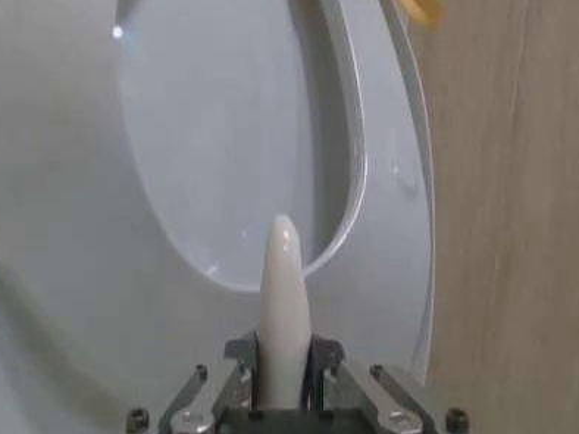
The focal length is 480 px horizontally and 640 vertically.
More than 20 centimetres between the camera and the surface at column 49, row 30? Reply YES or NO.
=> YES
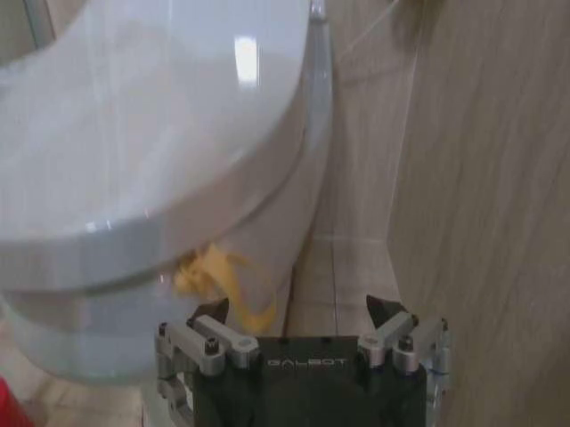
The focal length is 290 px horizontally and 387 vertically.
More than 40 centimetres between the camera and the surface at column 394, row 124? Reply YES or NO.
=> YES
